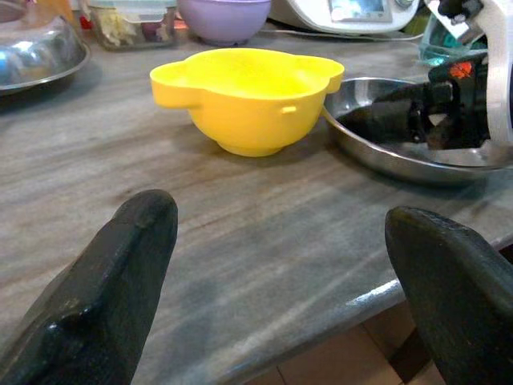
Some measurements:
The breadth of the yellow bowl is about 11 centimetres.
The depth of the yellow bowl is 19 centimetres.
